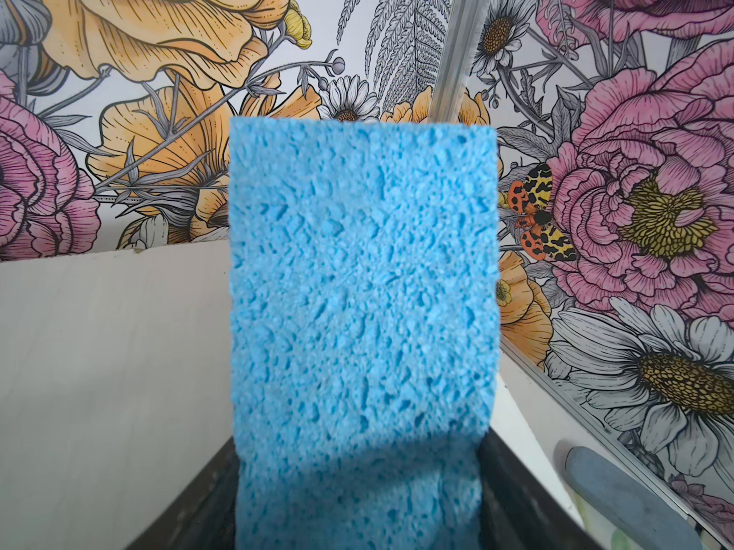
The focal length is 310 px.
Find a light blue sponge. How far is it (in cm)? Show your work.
Location: (362, 285)
Endpoints: (232, 333), (499, 333)
Apparent size = 499 - 232 = 267 px
Real size ≈ 6.5 cm
Distance = focal length · real size / apparent size = 310 · 6.5 / 267 = 7.5 cm
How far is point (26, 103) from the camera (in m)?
0.273
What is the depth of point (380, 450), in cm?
7.7
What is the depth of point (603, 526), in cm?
42.0
